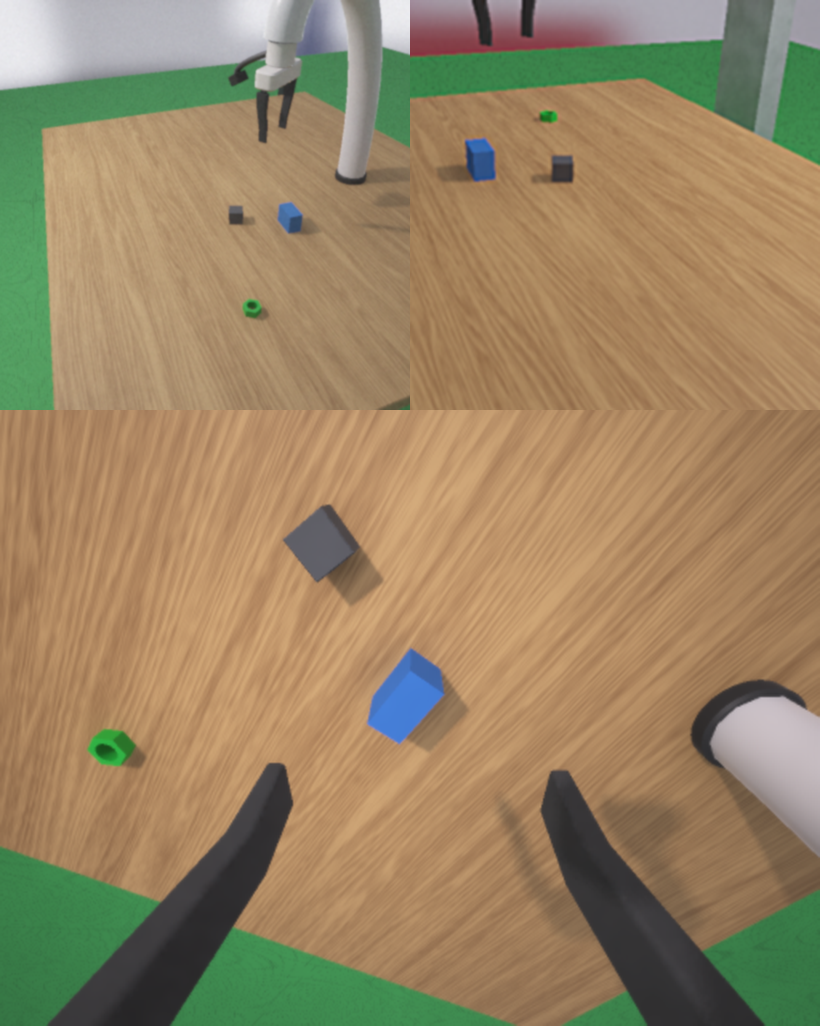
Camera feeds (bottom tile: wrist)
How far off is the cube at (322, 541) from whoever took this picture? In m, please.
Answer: 0.271m
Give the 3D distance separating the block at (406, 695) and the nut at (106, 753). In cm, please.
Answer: 31.9cm
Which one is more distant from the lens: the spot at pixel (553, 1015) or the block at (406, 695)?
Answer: the spot at pixel (553, 1015)
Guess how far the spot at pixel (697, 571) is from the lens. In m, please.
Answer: 0.312m
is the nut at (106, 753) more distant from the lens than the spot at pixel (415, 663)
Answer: yes
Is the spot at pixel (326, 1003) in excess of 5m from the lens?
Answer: no
